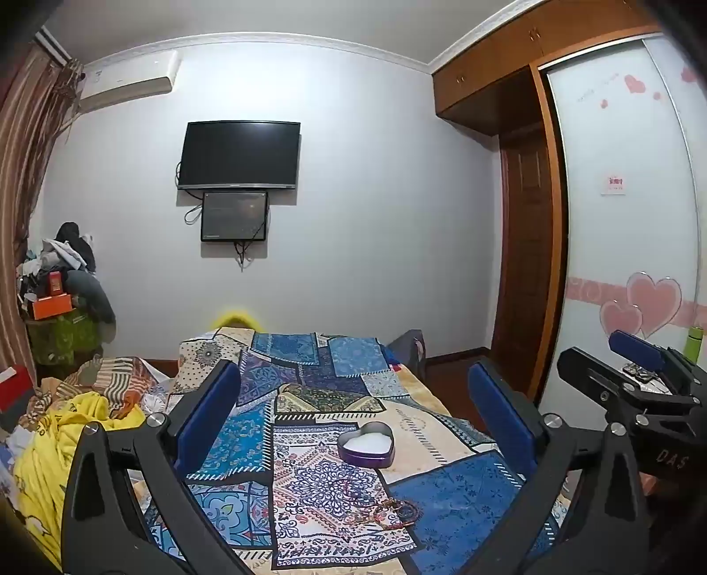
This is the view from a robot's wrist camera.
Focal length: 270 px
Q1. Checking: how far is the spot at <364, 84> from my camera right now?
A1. 5.2 ft

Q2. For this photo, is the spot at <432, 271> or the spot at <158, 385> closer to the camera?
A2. the spot at <158, 385>

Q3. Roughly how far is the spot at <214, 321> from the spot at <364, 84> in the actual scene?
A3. 6.3 ft

